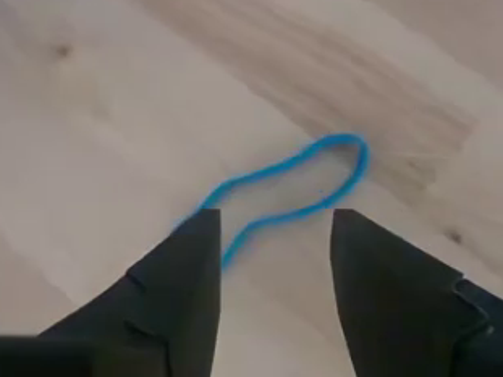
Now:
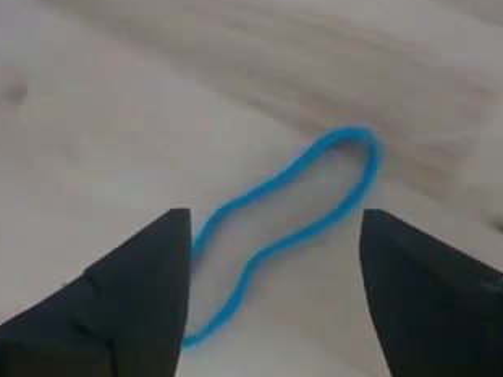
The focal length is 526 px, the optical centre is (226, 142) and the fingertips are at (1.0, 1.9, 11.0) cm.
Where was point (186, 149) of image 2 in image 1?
[206, 127]
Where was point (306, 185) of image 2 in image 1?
[303, 174]
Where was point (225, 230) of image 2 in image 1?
[228, 199]
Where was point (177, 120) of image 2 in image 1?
[202, 101]
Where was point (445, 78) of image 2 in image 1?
[433, 109]
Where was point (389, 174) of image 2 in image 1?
[373, 178]
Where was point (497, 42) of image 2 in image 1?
[479, 89]
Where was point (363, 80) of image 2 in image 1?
[365, 97]
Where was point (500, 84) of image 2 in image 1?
[476, 124]
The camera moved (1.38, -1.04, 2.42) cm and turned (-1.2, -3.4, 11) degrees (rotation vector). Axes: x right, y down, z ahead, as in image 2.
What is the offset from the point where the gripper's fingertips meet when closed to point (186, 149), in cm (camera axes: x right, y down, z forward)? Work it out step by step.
Match in image 1: (206, 127)
Lens distortion: small
Corrected for the turn = (206, 127) rotated by (1.2, 3.4, -11) degrees = (233, 117)
Disparity in x = 233 − 186 = 47 px
Pixels from centre = 233 − 226 = 7 px
Depth = (focal length × move right − pixels from centre × move ahead) ÷ disparity = (526 × 1.38 − 7 × 2.42) ÷ 47 = (725.88 − 16.94) ÷ 47 = 708.94 ÷ 47 = 15.1 cm
Right of the camera = (x − centre x) × depth ÷ focal length = (186 − 226) × 15.1 ÷ 526 = -1.1 cm
Down from the camera = (y − centre y) × depth ÷ focal length = (149 − 142) × 15.1 ÷ 526 = 0.2 cm
From the fingertips = (right, down, depth) − fingertips = (-1.1, 0.2, 15.1) − (1.0, 1.9, 11.0) = (-2.1, -1.7, 4.1) cm
Would the fingertips close on that exact spot? no
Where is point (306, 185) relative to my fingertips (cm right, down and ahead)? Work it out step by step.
Match in image 1: (303, 174)
Lens distortion: small
Corrected for the turn = (303, 174) rotated by (1.2, 3.4, -11) degrees = (339, 145)
Disparity in y = 145 − 185 = -40 px
Pixels from centre = 145 − 142 = 3 px
Depth = (focal length × move down − pixels from centre × move ahead) ÷ disparity = (526 × (-1.04) − 3 × 2.42) ÷ (-40) = (-547.04 − 7.26) ÷ (-40) = -554.3 ÷ (-40) = 13.9 cm
Right of the camera = (x − centre x) × depth ÷ focal length = (306 − 226) × 13.9 ÷ 526 = 2.1 cm
Down from the camera = (y − centre y) × depth ÷ focal length = (185 − 142) × 13.9 ÷ 526 = 1.1 cm
From the fingertips = (right, down, depth) − fingertips = (2.1, 1.1, 13.9) − (1.0, 1.9, 11.0) = (1.1, -0.8, 2.9) cm
Would the fingertips close on that exact spot? no
